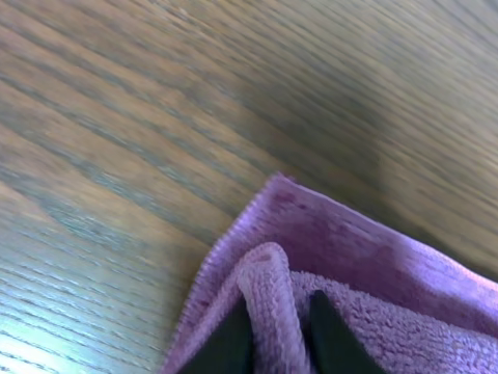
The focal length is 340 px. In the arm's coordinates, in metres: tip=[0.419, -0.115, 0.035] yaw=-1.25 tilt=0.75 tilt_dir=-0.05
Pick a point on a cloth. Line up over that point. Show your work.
Cloth: pixel (436, 320)
Going straight down, the gripper lands at: (243, 295)
Offset right in the image ≈ 0.090 m
Offset up in the image ≈ -0.012 m
Image right, in the arm's axes = (cos(yaw), sin(yaw)) = (cos(-1.25), sin(-1.25)) = (0.315, -0.949)
Image up, in the arm's axes = (-sin(yaw), cos(yaw)) = (0.949, 0.315)
Move = offset right × image right + offset up × image up = 0.090 × (0.315, -0.949) + (-0.012) × (0.949, 0.315) = (0.017, -0.089) m
Target = tip + move = (0.419, -0.115) + (0.017, -0.089) = (0.436, -0.204) m
Distance to move = √(0.017² + (-0.089)²) = 0.091 m
Lined up before the move (within 0.02 m)? 0.091 ≥ 0.02, so no
